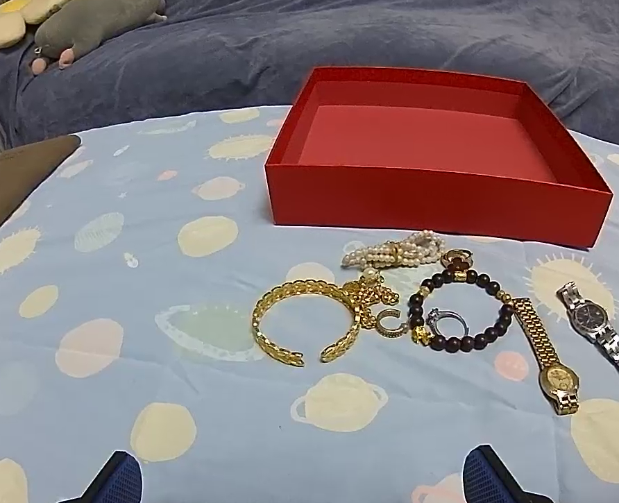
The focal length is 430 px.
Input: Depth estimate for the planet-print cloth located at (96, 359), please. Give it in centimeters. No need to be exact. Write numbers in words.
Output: Twenty-two centimetres
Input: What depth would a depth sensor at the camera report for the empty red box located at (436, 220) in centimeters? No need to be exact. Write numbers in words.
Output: Twenty-eight centimetres
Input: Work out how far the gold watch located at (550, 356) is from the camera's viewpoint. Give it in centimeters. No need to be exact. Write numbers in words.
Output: Twenty centimetres
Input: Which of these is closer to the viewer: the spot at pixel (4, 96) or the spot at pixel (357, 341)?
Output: The spot at pixel (357, 341)
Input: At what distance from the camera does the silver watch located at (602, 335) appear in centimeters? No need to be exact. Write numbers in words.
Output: Twenty-one centimetres
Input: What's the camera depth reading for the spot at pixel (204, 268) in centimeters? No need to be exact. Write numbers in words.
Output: Twenty-eight centimetres
